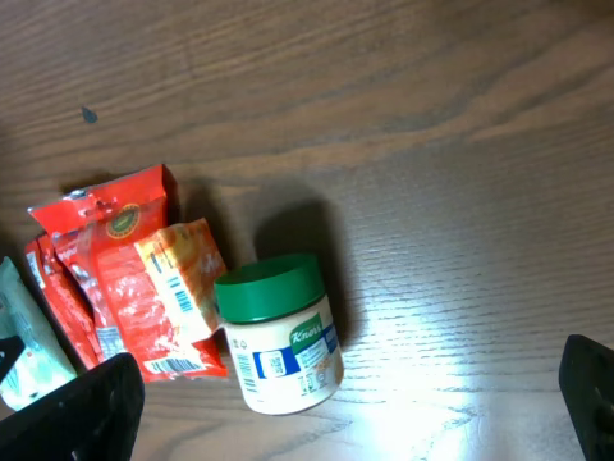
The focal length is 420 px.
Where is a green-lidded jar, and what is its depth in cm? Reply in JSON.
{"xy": [271, 293], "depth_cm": 23.2}
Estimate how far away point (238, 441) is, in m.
0.338
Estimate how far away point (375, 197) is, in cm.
26.7
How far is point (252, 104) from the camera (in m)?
0.276
